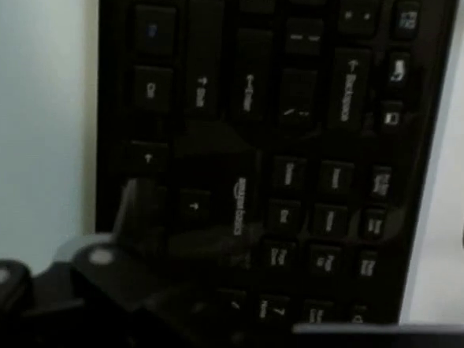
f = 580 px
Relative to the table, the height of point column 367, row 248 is 0.016 m.
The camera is 0.237 m above the table.
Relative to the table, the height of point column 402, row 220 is 0.015 m.
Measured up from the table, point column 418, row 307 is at 0.000 m.
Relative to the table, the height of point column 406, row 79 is 0.015 m.
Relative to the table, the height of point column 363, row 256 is 0.017 m.
